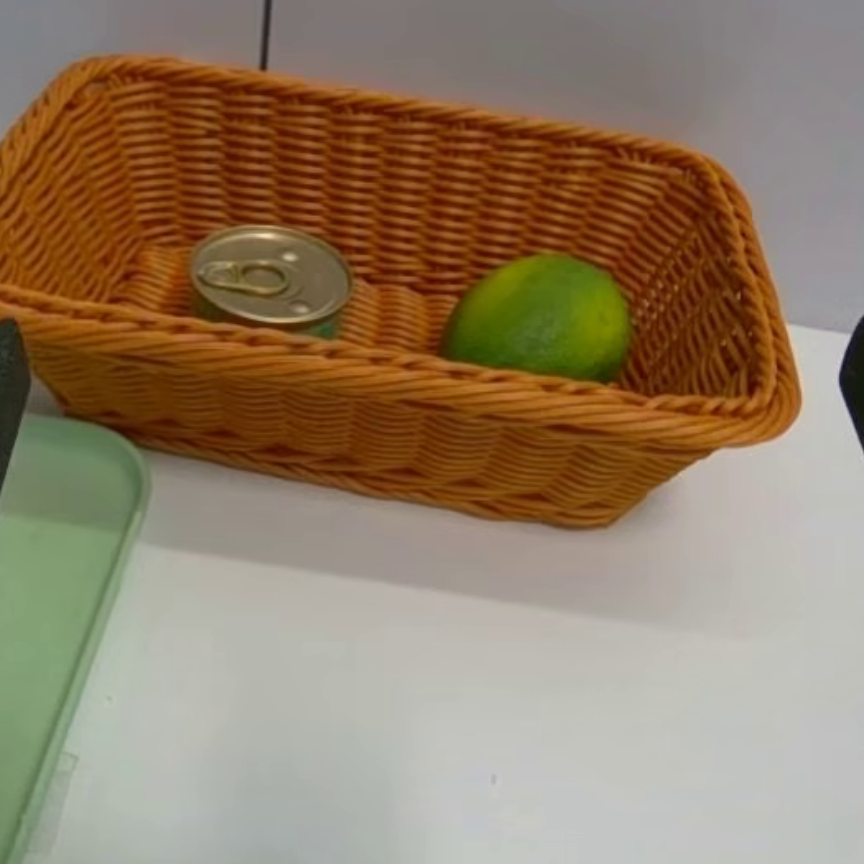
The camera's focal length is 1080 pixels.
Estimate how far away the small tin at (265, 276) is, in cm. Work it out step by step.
True size ≈ 6.5 cm
Opposite edges: (192, 265), (351, 290)
Size in pixels = √((351 − 192)² + (290 − 265)²) = 161 px
Distance from the camera = focal length × true size ÷ size in pixels = 1080 × 6.5 ÷ 161 = 43.6 cm
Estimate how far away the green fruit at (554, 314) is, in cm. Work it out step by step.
True size ≈ 6.5 cm
Opposite edges: (462, 300), (631, 326)
Size in pixels = √((631 − 462)² + (326 − 300)²) = 171 px
Distance from the camera = focal length × true size ÷ size in pixels = 1080 × 6.5 ÷ 171 = 41.1 cm
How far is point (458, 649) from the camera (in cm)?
37.8
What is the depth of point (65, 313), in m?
0.350
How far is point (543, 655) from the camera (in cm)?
38.0
